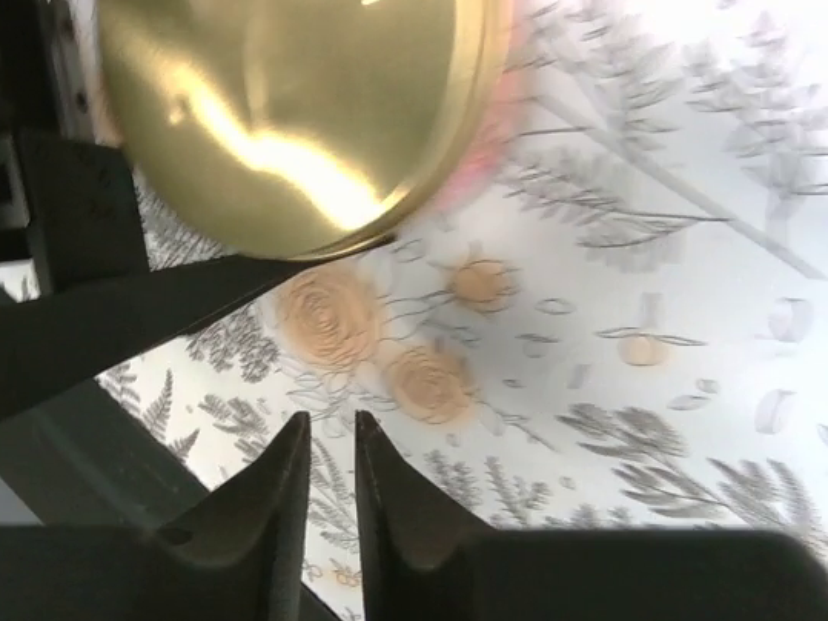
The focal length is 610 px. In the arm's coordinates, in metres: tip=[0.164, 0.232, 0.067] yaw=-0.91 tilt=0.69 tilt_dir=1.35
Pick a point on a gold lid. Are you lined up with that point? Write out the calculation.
Gold lid: pixel (294, 108)
Going straight down, the gripper lands at: (414, 352)
Offset right in the image ≈ 0.001 m
Offset up in the image ≈ 0.073 m
Image right, in the arm's axes = (cos(yaw), sin(yaw)) = (cos(-0.91), sin(-0.91)) = (0.614, -0.790)
Image up, in the arm's axes = (-sin(yaw), cos(yaw)) = (0.790, 0.614)
Move = offset right × image right + offset up × image up = 0.001 × (0.614, -0.790) + 0.073 × (0.790, 0.614) = (0.058, 0.044) m
New position = tip + move = (0.164, 0.232) + (0.058, 0.044) = (0.222, 0.276) m
Length of the move = √(0.058² + 0.044²) = 0.073 m
Lined up (within 0.02 m)? 0.073 ≥ 0.02, so no
